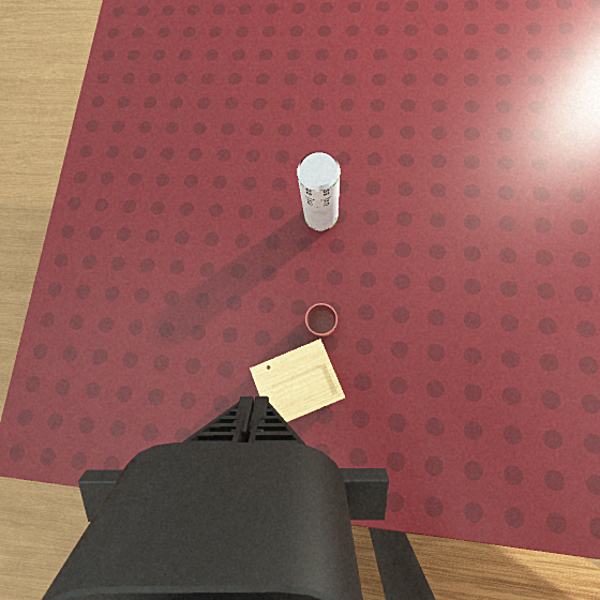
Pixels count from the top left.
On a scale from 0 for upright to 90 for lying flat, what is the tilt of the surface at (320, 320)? 90 deg
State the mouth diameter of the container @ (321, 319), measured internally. 4.1 centimeters
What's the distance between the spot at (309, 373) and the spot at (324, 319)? 9.5 centimeters
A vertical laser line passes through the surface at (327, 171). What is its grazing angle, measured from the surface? 90 deg
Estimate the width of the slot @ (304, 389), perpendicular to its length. 4.0 centimeters
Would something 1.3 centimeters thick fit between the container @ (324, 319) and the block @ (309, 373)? no
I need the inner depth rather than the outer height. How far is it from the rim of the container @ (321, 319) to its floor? 3.7 centimeters
